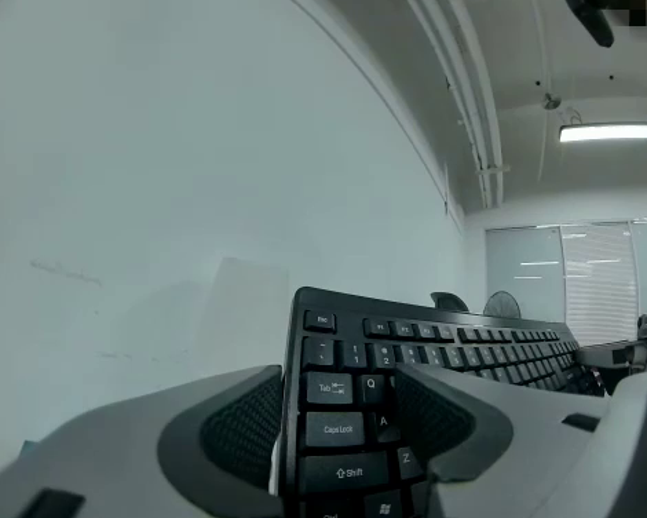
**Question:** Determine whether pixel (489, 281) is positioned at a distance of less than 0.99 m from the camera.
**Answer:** No

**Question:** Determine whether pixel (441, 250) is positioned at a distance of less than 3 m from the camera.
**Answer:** Yes

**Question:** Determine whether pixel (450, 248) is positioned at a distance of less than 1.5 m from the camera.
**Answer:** No

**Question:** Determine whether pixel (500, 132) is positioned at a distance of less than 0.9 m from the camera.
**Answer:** No

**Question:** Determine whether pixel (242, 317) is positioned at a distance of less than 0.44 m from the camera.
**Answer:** Yes

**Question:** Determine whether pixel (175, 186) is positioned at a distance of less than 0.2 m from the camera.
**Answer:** No

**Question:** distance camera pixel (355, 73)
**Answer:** About 0.8 m.

